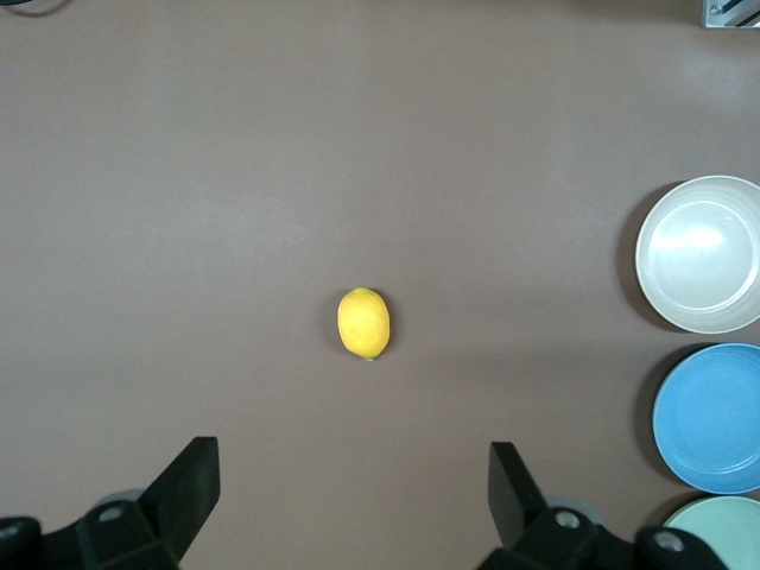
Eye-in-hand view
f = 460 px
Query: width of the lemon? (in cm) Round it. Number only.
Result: 6
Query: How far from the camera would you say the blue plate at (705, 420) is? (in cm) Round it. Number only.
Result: 60
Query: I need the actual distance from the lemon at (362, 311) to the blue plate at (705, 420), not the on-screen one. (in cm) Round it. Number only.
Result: 48
